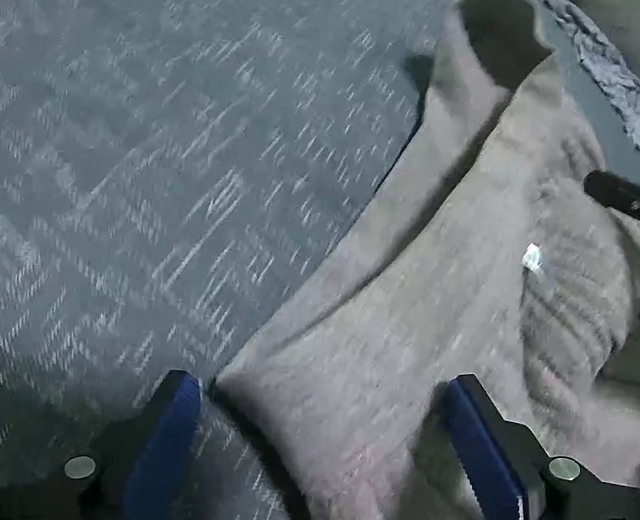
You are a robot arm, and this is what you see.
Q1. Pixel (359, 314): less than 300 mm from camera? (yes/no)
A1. yes

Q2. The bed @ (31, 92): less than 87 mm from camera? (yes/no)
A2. no

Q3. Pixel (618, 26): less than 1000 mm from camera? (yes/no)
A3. yes

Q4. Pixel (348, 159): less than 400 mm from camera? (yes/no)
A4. yes

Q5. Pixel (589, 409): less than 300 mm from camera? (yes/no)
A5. yes

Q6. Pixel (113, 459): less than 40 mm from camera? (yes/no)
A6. no

